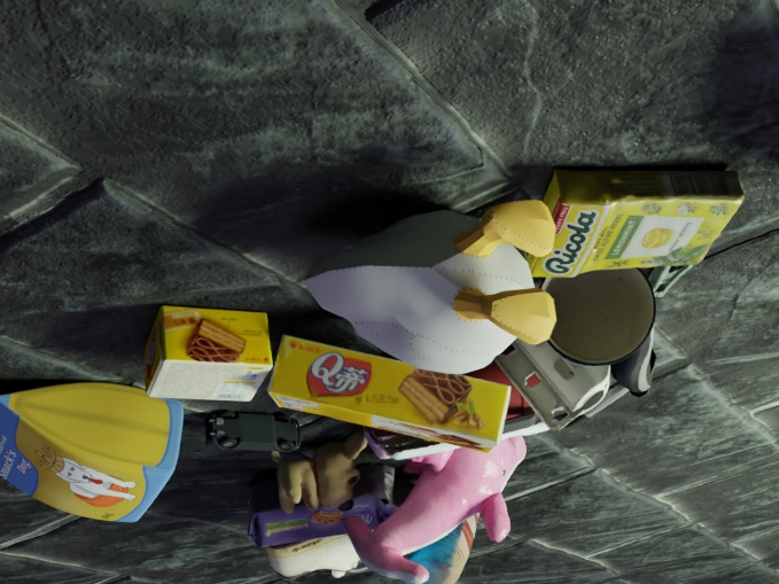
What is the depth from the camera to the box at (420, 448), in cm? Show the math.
Edges: (369, 447), (548, 428)
True span across the line of sight: about 21.0 cm
Span in the image = sqrt((548 - 369)^2 + (447 - 428)^2) = 180 px
Focal length: about 1050 px
Depth = focal length * true span / span in the image = 1050 * 21.0 / 180 = 122.5 cm
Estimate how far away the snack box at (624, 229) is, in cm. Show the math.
Edges: (542, 199), (743, 198)
True span across the line of sight: about 18.3 cm
Span in the image = sqrt((743 - 542)^2 + (199 - 198)^2) = 201 px
Depth = focal length * true span / span in the image = 1050 * 18.3 / 201 = 95.6 cm
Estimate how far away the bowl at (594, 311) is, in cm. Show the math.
Edges: (556, 316), (655, 316)
True span across the line of sight: about 9.8 cm
Span in the image = 655 - 556 = 99 px
Depth = focal length * true span / span in the image = 1050 * 9.8 / 99 = 103.9 cm
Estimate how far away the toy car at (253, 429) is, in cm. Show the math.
Edges: (205, 430), (300, 432)
True span across the line of sight: about 11.1 cm
Span in the image = sqrt((300 - 205)^2 + (432 - 430)^2) = 95 px
Depth = focal length * true span / span in the image = 1050 * 11.1 / 95 = 122.7 cm
